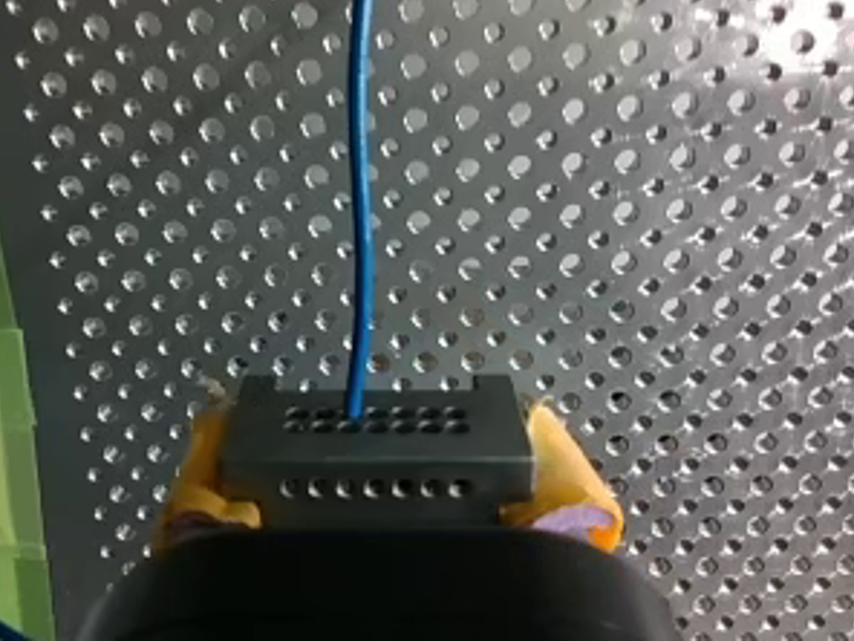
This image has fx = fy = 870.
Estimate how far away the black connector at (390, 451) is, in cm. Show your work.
Physical size ≈ 4.2 cm
Endpoints: (220, 451), (529, 451)
Size in the image = 529 - 220 = 309 px
Depth = focal length · physical size / size in the image = 870 · 4.2 / 309 = 11.8 cm
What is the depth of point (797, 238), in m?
0.34
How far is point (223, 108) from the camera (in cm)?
33.7
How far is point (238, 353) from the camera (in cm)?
36.9
